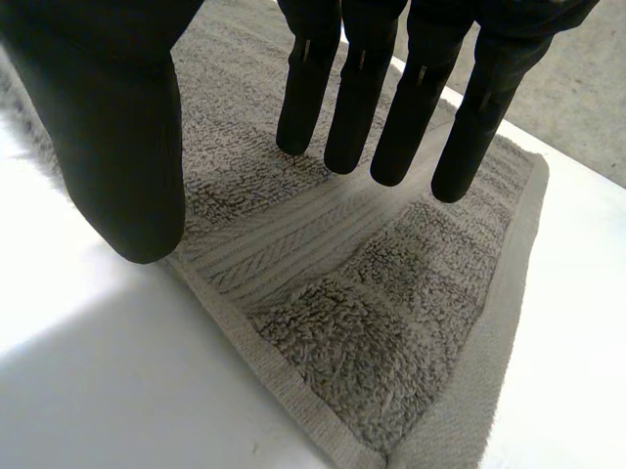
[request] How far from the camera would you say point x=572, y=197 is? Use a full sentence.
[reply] From the viewpoint of this photo, point x=572, y=197 is 0.355 metres away.
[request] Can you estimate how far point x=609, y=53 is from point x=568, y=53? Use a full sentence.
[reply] Measured in 3D, the distance from point x=568, y=53 to point x=609, y=53 is 0.045 metres.
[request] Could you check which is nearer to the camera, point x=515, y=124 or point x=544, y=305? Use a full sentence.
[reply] For point x=515, y=124 versus point x=544, y=305, closer to the camera is point x=544, y=305.
